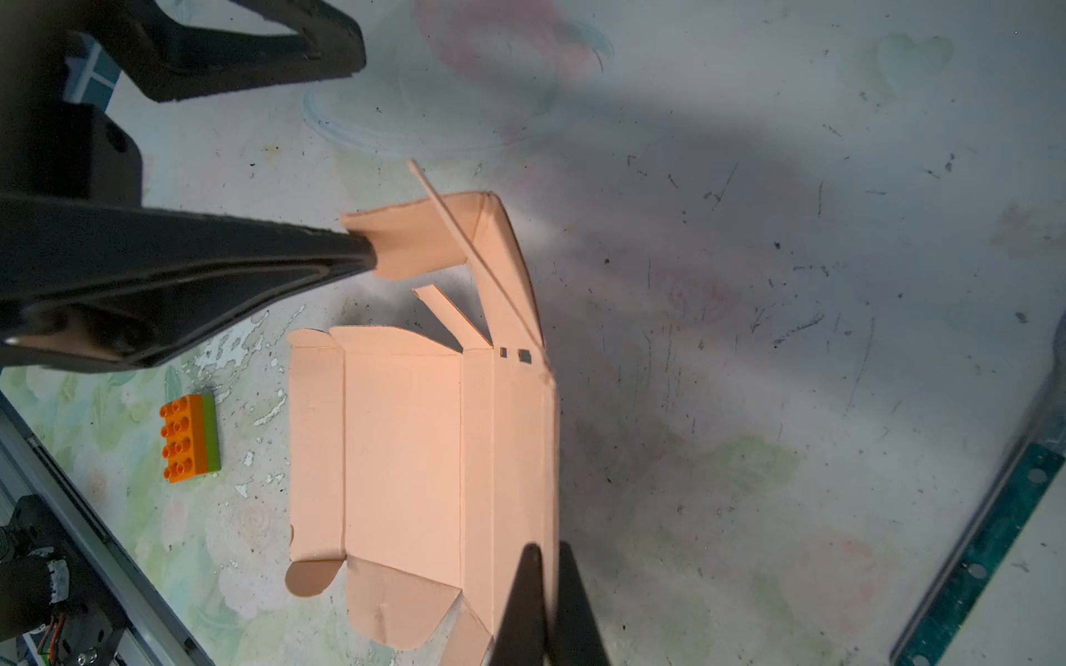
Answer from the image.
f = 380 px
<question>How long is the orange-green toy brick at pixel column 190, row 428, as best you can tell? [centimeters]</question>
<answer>6.4 centimeters</answer>
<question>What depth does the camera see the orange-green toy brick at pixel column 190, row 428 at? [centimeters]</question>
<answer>31.4 centimeters</answer>
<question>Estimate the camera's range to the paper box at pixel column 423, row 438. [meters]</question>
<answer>0.232 meters</answer>
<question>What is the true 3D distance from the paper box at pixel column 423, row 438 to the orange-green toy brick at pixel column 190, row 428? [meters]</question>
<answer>0.237 meters</answer>
